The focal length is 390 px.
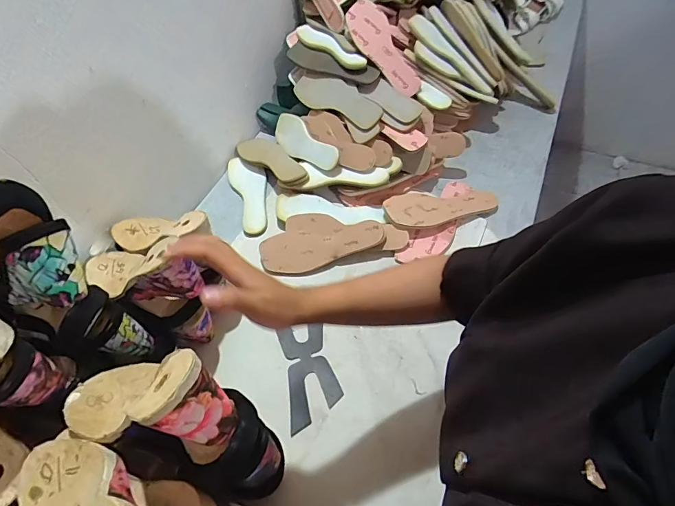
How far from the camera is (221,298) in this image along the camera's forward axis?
0.327 meters

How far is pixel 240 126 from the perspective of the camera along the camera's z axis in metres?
0.985

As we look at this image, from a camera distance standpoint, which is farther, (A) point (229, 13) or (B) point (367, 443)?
(A) point (229, 13)

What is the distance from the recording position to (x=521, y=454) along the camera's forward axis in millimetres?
239

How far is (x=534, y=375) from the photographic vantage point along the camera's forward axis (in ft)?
0.866

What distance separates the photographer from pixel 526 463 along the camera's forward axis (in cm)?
23.1

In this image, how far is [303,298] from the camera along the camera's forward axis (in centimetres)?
38.5

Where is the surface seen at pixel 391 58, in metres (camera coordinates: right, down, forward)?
(0.115, -0.413, 0.825)

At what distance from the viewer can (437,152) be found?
31.83 inches

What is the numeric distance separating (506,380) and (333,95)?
2.377ft

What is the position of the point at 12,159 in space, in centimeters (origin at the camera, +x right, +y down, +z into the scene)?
(-43.7, -12.6, 52.3)

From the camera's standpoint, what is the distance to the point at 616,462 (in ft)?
0.575

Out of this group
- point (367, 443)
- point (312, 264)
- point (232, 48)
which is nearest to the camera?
point (367, 443)

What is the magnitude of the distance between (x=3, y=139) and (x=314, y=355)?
1.739 ft

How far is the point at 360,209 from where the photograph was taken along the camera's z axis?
0.798 meters

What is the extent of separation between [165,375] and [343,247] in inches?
18.47

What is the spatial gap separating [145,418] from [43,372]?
0.667 feet

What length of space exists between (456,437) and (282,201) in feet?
2.000

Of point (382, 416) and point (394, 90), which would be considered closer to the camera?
point (382, 416)

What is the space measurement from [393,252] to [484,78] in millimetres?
472

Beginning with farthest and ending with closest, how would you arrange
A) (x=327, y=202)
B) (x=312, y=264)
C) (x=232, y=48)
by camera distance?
(x=232, y=48) → (x=327, y=202) → (x=312, y=264)

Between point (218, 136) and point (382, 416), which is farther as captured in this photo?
point (218, 136)

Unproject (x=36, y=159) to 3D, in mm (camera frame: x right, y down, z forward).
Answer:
(-427, -133, 553)
